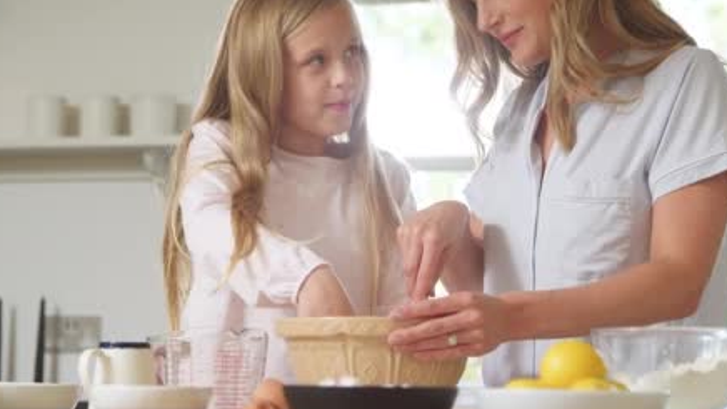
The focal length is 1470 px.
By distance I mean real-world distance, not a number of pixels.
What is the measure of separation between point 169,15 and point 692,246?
8.39 ft

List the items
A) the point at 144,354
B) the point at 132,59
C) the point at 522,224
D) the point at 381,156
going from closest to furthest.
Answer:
the point at 144,354 < the point at 522,224 < the point at 381,156 < the point at 132,59

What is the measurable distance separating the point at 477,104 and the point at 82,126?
2060 mm

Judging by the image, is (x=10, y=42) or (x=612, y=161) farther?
(x=10, y=42)

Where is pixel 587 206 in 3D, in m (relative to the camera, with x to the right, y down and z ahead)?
(0.28, 0.00, 1.85)

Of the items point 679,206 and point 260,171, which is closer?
point 679,206

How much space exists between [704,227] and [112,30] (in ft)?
8.66

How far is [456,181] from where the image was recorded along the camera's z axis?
13.1 ft

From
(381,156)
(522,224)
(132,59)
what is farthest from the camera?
(132,59)

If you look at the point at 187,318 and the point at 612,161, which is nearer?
the point at 612,161

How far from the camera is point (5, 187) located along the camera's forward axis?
4.14m

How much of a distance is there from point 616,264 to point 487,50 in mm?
418

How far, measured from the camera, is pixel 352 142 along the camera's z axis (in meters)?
2.34

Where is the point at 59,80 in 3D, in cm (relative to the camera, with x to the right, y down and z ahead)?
(-85, -35, 410)

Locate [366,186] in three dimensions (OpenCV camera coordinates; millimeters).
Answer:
(4, -29, 2281)

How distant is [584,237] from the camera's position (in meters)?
1.86

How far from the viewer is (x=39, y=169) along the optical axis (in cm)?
412

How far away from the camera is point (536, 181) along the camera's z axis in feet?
6.34

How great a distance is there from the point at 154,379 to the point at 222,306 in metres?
0.44

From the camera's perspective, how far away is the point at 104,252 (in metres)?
4.03

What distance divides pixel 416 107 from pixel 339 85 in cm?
189

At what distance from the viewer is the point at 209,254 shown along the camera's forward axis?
2010mm

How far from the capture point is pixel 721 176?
5.74 feet
